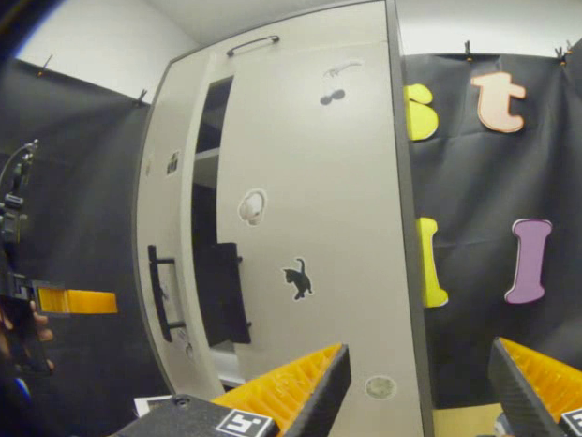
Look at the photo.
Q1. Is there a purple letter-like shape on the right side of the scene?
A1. Yes, there is.

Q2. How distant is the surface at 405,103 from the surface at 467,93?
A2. 74.4 centimeters.

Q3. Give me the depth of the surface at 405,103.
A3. 38.7 centimeters.

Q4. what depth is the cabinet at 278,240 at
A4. 45.9 centimeters.

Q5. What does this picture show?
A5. A wrist or gripper camera view shows a tall off-white cabinet with stickers and a partly open door, in front of black sheeting with colourful letter shapes, with orange-padded gripper fingers at the bottom.

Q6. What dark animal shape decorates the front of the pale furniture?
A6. It is a black cat silhouette with its tail raised.

